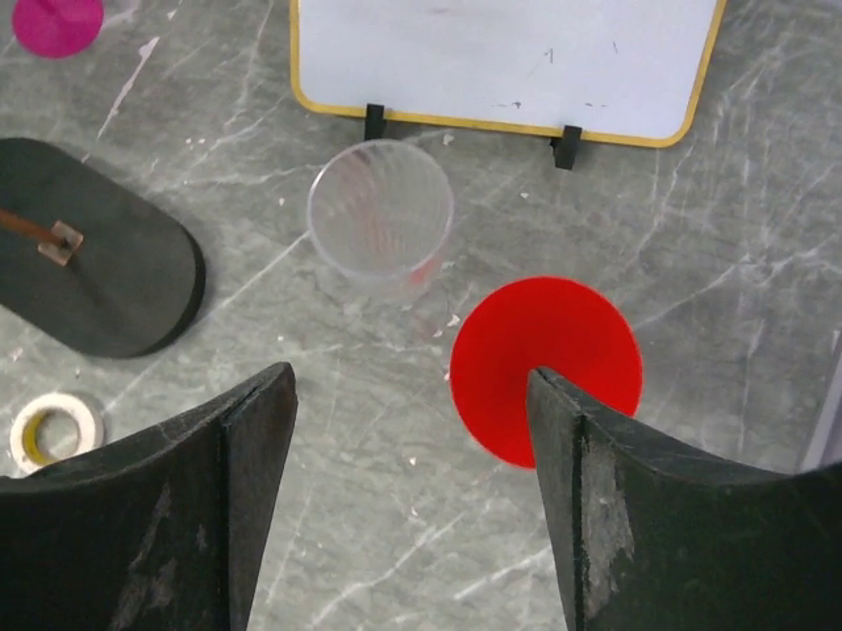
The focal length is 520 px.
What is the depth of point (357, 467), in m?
0.374
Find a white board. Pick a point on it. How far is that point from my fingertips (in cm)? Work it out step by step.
Where the fingertips would meet: at (420, 370), depth ≈ 14.9 cm
White board: at (612, 69), depth ≈ 37.0 cm
Forward = object depth - fingertip depth = 37.0 - 14.9 = 22.1 cm
Right of the fingertips ≈ 13.4 cm
Down from the fingertips ≈ -19.2 cm
Straight-line distance = √(forward² + right² + down²) = √(22.1² + 13.4² + (-19.2)²) = 32.2 cm
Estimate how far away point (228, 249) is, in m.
0.400
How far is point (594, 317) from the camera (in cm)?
23.1
